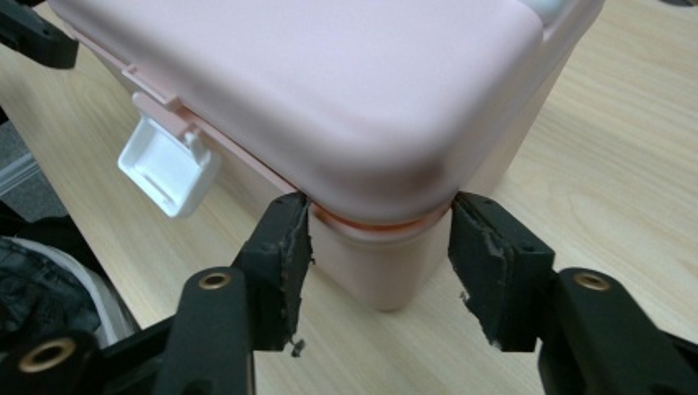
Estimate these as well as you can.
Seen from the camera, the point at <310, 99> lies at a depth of 8.4 centimetres.
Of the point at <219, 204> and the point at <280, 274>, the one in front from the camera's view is the point at <280, 274>.
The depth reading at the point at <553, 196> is 24.1 centimetres.
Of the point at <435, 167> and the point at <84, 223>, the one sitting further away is the point at <84, 223>.
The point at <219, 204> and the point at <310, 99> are 20.2 centimetres apart.
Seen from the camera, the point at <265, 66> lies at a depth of 9.1 centimetres.
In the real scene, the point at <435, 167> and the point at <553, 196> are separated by 19.9 centimetres, point to point.
